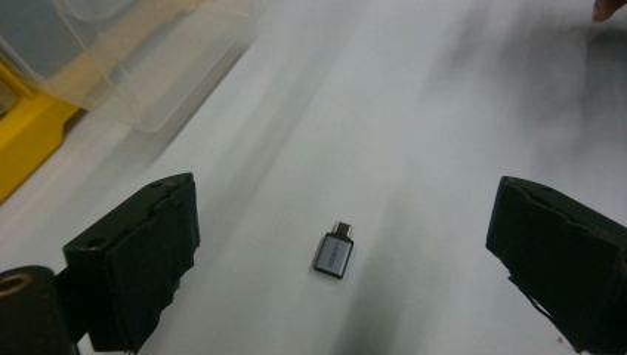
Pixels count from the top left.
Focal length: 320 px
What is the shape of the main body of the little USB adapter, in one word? Rectangular
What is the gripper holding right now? The gripper isn't holding anything; its jaws are open and empty.
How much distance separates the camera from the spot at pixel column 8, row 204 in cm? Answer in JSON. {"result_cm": 17.3}
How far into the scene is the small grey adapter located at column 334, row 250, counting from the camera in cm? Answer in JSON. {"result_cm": 15.2}
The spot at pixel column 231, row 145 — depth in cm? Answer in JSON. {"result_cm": 19.1}
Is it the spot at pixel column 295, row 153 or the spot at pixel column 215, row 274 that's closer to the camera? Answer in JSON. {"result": "spot at pixel column 215, row 274"}
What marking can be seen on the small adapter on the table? It has dark lettering printed on its grey face.
